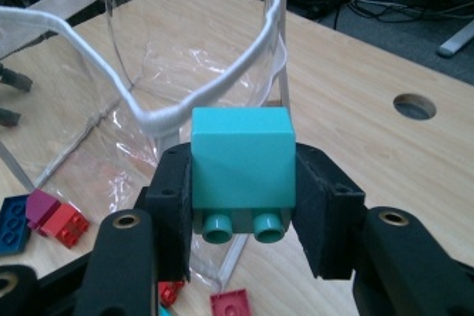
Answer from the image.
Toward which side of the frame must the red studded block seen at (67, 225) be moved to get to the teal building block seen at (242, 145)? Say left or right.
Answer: right
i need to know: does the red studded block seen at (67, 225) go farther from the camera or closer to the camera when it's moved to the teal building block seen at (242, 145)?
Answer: closer
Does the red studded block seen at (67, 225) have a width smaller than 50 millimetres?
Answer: yes
